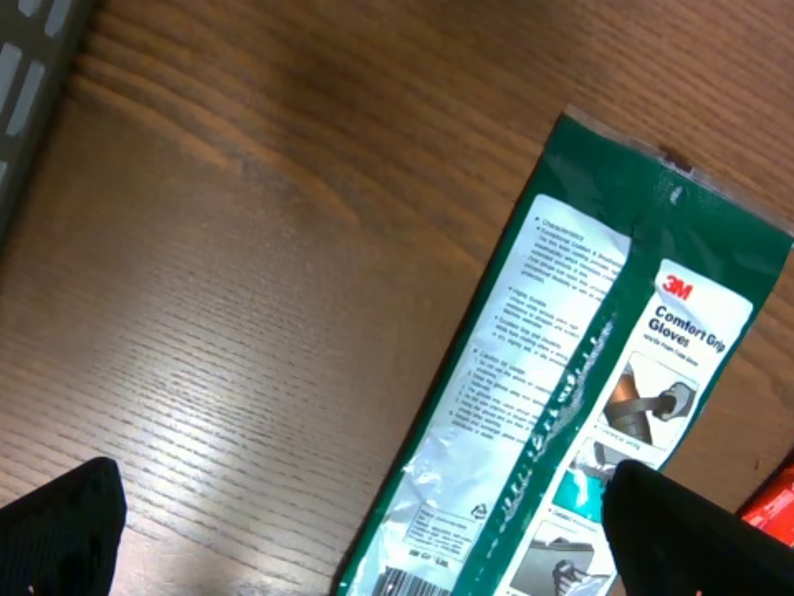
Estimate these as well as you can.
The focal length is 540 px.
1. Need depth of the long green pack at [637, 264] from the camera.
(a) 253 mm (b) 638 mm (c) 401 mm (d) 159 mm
a
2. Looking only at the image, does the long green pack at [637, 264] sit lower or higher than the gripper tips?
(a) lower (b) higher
b
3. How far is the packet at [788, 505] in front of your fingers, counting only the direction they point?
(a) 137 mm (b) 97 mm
a
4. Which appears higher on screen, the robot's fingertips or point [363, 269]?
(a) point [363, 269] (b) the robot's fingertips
a
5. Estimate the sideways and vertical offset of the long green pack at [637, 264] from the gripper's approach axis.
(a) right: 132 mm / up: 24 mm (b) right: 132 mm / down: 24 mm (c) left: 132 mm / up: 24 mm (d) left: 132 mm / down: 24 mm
b
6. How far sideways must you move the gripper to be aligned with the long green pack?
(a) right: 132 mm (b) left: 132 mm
a
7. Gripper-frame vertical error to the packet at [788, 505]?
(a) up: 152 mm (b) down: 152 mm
b
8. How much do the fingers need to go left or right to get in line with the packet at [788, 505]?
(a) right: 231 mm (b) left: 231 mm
a
